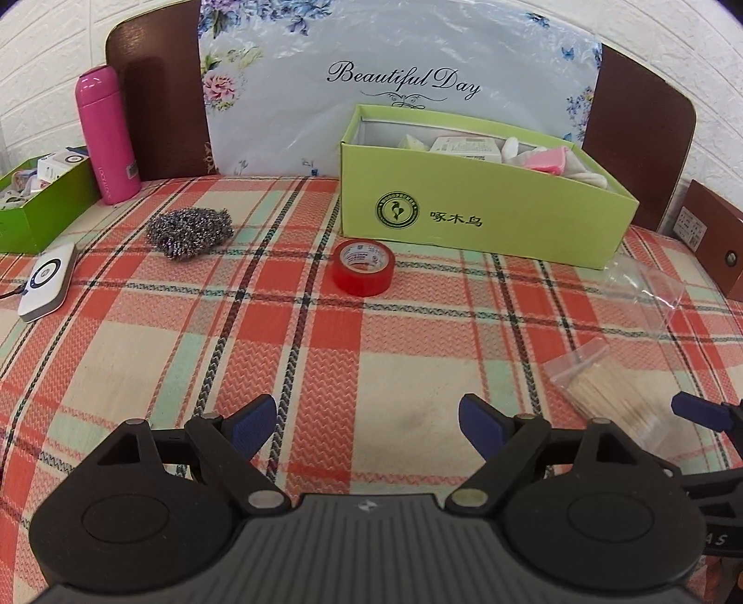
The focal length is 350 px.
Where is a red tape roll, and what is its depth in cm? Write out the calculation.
Pixel: (362, 267)
Edges: (331, 263), (393, 271)
Span in pixels = √((393 - 331)² + (271 - 263)²) = 63 px
Actual span ≈ 4.5 cm
Distance from the camera = focal length · actual span / span in pixels = 350 · 4.5 / 63 = 25.0 cm
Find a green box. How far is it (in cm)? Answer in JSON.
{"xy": [532, 214], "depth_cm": 26.5}
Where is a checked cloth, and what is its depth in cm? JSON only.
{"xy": [156, 338], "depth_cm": 21.2}
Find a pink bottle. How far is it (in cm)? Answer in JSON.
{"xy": [101, 120], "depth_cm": 28.3}
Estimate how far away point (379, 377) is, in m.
0.207
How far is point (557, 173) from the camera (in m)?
0.238
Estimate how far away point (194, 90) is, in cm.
32.4
